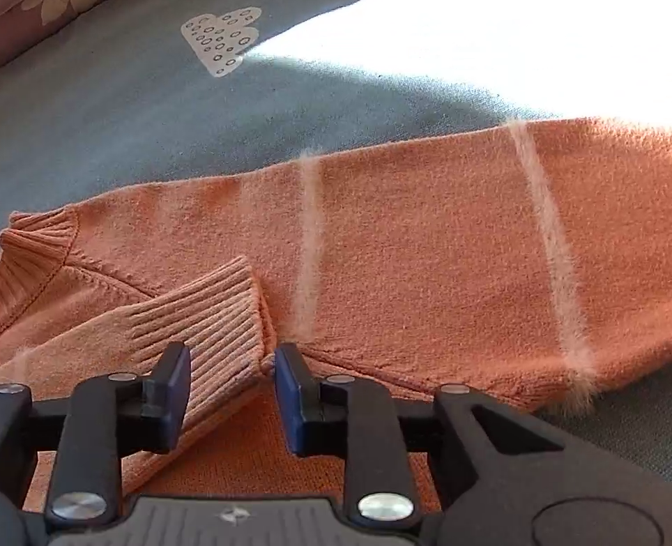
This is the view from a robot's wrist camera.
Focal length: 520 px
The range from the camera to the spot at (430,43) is 310 millimetres.
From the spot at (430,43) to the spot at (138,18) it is 360 millimetres.
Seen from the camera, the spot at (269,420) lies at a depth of 180 millimetres.
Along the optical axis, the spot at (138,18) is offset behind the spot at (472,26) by 183 millimetres.
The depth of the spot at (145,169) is 302 millimetres.
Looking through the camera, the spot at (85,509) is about 54 millimetres away.
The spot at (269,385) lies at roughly 184 millimetres from the camera.
